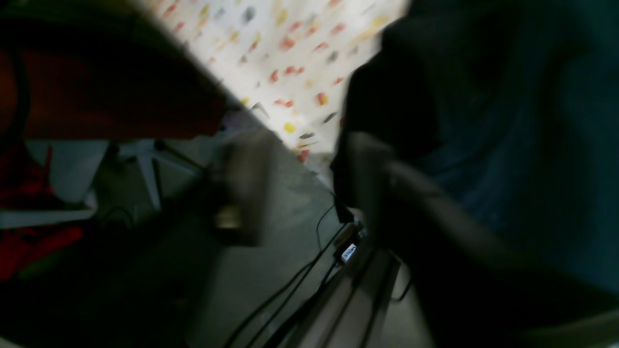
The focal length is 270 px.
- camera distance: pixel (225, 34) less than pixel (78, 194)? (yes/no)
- yes
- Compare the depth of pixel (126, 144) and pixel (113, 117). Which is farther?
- pixel (126, 144)
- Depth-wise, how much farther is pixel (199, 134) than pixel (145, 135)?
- 6.1 inches
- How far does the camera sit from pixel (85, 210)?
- 37.4 inches
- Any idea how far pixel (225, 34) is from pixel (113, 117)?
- 23.9 inches
